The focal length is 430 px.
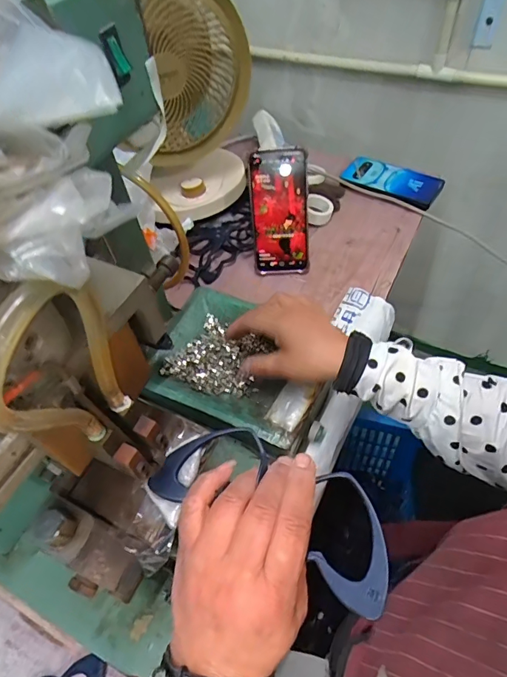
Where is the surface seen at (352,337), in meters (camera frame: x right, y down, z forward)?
(0.093, -0.001, 0.409)

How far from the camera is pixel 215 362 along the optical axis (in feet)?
1.594

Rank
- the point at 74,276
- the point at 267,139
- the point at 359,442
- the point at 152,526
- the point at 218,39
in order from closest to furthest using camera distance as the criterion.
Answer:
1. the point at 74,276
2. the point at 152,526
3. the point at 218,39
4. the point at 267,139
5. the point at 359,442

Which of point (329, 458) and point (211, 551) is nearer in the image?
point (211, 551)

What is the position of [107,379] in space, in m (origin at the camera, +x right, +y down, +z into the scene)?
(-0.071, 0.020, 0.212)

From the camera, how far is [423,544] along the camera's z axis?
1.950 ft

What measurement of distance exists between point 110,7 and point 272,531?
30.5 cm

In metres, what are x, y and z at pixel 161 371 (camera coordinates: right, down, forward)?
(-0.102, 0.037, 0.480)

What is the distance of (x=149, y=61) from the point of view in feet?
0.943

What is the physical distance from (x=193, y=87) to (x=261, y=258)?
9.65 inches

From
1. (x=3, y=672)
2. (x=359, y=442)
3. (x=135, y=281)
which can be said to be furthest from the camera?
(x=359, y=442)

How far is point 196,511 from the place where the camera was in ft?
0.827

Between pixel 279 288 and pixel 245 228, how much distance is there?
13.2 centimetres

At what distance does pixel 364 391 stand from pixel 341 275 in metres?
0.279

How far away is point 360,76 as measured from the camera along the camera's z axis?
880mm

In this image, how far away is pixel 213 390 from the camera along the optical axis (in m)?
0.459

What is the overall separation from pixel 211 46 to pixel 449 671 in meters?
0.647

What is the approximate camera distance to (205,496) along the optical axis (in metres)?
0.258

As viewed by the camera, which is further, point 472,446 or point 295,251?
point 295,251

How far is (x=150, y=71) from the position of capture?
11.48 inches

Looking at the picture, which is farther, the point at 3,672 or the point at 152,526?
the point at 3,672

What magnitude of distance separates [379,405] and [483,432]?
0.089 m

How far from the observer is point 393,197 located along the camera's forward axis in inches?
27.90
